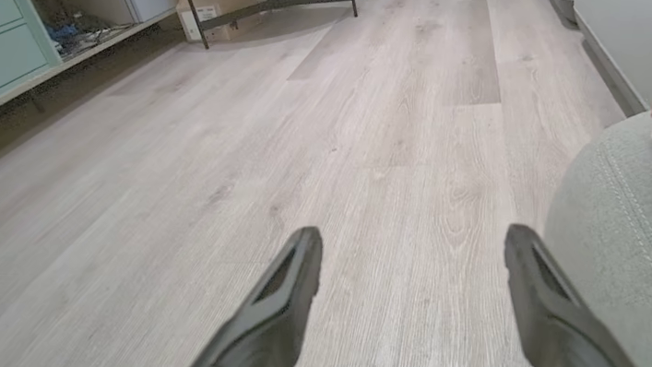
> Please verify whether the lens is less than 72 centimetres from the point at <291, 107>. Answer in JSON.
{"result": false}
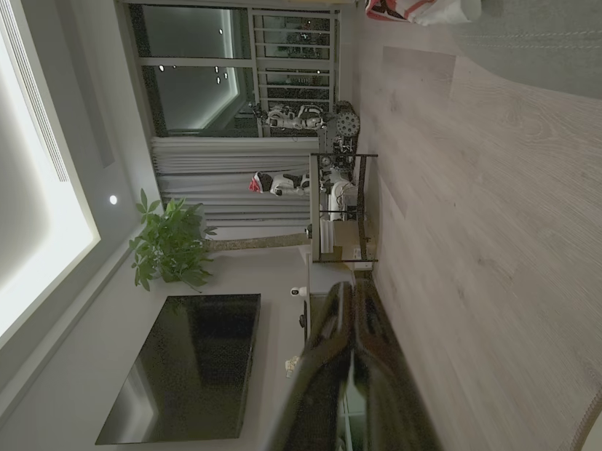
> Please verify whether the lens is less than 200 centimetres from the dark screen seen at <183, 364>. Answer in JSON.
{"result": false}
